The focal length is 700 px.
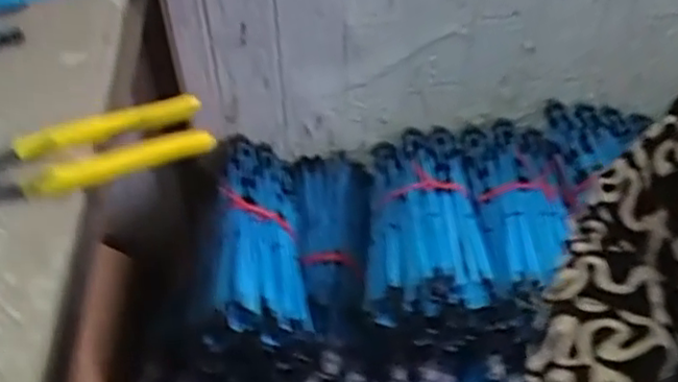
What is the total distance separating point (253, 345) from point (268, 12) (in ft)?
1.165

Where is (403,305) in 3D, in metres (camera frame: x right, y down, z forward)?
(0.063, 0.113, 0.705)

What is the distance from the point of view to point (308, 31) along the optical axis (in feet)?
2.615

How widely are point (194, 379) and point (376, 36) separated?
433 millimetres

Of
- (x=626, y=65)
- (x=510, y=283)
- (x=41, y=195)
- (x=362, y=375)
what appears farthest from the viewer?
(x=626, y=65)

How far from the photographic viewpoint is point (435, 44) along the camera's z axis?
2.722 ft

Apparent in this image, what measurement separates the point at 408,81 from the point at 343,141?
11.9 cm

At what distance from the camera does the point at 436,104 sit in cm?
89.0

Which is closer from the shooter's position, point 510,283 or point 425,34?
point 510,283

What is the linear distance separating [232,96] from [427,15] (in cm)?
26.5

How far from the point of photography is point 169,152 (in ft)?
1.279

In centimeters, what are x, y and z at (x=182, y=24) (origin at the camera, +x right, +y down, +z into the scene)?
(-18.5, -19.7, 80.5)

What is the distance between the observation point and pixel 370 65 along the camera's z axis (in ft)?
2.763

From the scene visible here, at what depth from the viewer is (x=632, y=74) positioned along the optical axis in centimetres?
89.6

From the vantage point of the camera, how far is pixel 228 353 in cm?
70.2

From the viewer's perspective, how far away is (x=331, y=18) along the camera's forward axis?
31.07 inches

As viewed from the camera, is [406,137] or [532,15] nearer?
[532,15]

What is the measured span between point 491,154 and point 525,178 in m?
0.054

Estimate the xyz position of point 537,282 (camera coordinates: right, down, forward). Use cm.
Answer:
(19.2, 8.8, 69.2)

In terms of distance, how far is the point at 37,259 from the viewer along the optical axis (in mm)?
354

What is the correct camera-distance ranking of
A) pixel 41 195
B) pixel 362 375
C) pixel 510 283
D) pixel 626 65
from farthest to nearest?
pixel 626 65 → pixel 362 375 → pixel 510 283 → pixel 41 195

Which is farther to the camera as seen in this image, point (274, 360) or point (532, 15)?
point (532, 15)

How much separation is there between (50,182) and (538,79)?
65.8 centimetres
